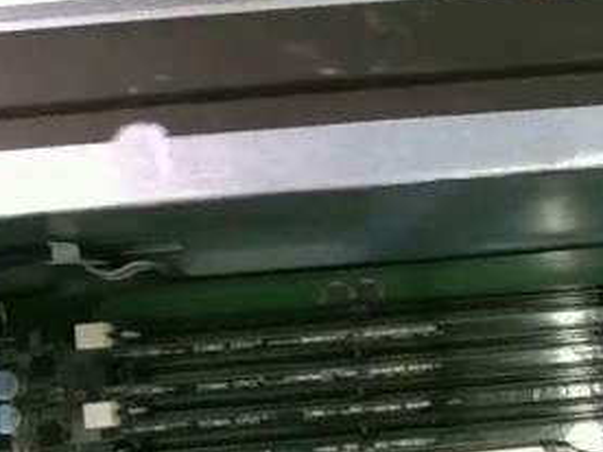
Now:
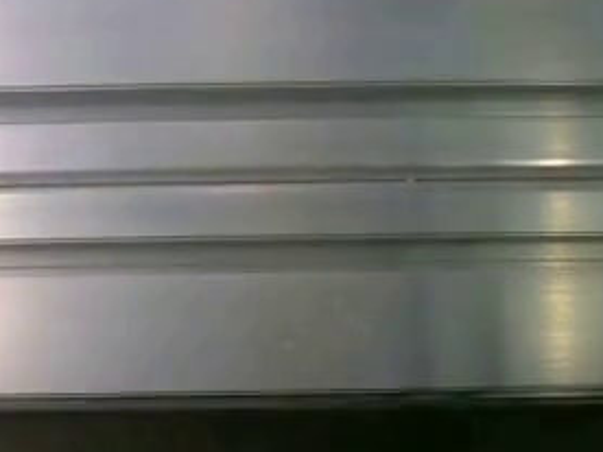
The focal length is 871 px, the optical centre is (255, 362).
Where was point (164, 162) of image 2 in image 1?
hidden
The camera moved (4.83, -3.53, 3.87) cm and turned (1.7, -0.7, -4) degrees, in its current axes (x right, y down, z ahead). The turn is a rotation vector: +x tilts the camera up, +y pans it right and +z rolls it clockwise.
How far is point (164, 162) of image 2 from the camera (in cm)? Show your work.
In image 1: hidden, so can't triangulate
Depth ≈ 23.1 cm
